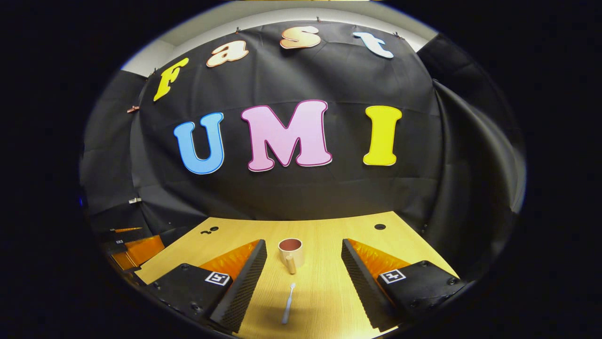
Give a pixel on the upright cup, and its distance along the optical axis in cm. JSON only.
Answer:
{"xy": [290, 252], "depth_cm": 38.9}

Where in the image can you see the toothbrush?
(289, 302)

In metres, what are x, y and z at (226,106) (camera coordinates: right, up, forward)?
(-0.334, 0.346, 0.559)

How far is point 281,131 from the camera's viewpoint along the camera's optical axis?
0.592m

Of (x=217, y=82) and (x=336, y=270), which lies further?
(x=217, y=82)

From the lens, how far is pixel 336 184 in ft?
2.174

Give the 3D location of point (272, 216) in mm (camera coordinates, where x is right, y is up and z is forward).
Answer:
(-148, -254, 763)

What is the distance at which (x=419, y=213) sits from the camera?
0.677m

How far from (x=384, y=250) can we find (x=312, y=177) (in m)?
0.454

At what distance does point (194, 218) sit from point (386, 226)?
3.633 ft

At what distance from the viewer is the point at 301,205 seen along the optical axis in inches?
28.05

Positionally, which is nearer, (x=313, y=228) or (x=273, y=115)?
(x=273, y=115)

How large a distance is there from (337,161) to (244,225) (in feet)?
1.983

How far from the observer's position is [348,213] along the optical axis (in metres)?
0.716

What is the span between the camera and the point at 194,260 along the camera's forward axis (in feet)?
1.301

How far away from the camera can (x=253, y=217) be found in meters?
0.788

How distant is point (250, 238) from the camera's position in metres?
0.608

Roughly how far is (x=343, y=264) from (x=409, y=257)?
0.786 ft

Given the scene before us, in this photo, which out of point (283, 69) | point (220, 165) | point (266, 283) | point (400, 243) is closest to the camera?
point (266, 283)
